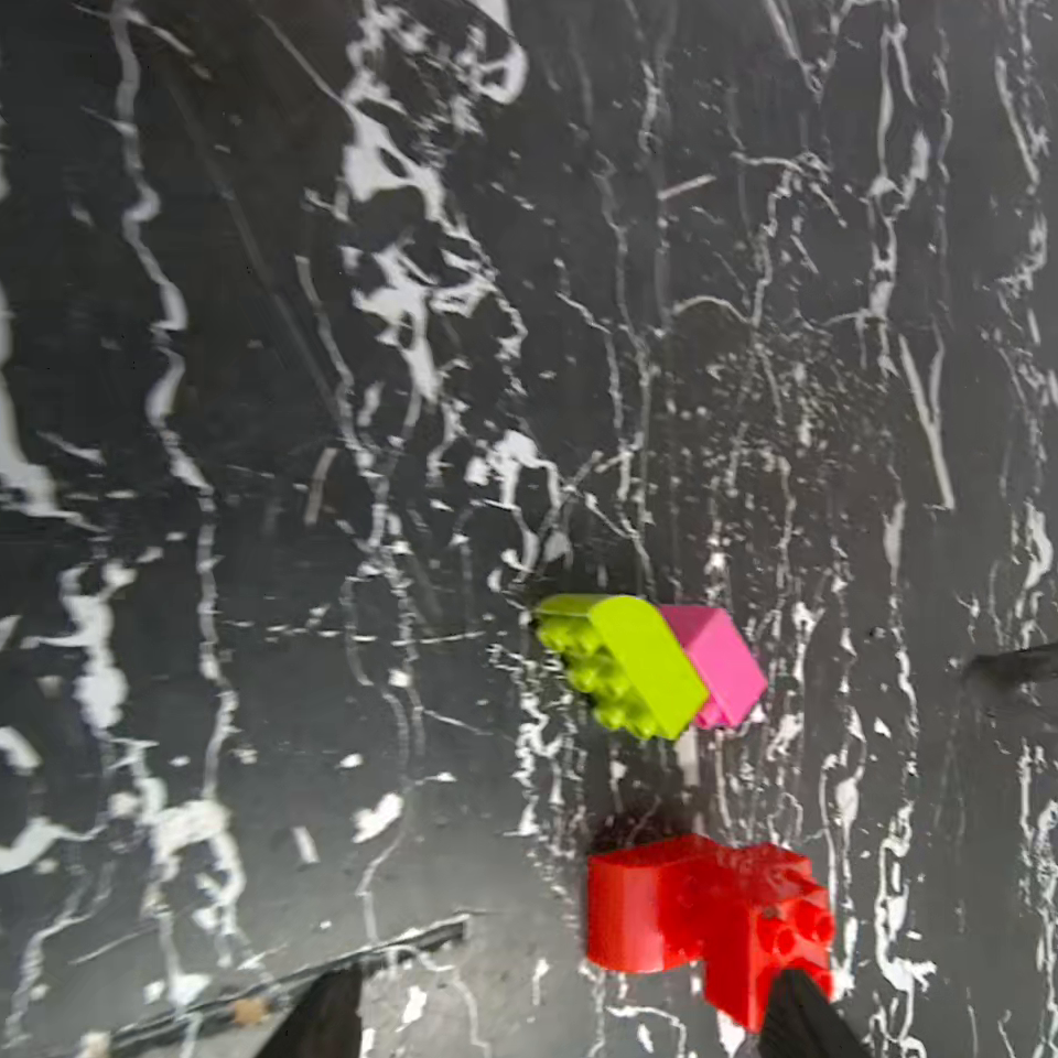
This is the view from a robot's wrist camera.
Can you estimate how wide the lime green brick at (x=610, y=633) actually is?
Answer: Somewhere near 34 mm.
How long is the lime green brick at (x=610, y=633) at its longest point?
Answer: Maybe 49 mm.
